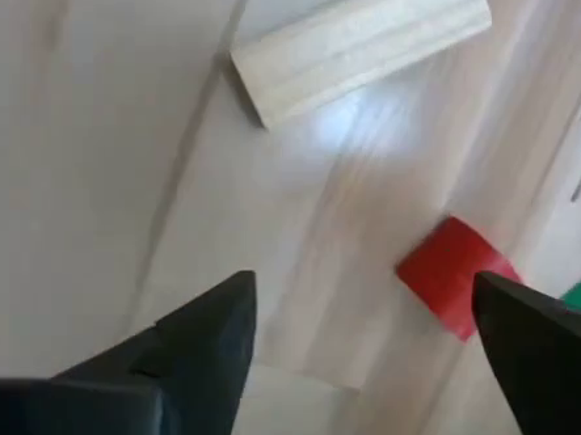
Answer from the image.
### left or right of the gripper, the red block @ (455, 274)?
Going by the photo, right.

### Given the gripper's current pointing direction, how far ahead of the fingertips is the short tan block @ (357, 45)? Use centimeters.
Approximately 3.4 cm.

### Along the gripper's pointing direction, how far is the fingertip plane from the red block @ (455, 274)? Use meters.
Estimated 0.032 m.

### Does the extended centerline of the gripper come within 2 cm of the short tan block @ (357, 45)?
no

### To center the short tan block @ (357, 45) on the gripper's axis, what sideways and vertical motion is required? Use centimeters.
The gripper should go 0.3 cm left and 5.9 cm up.

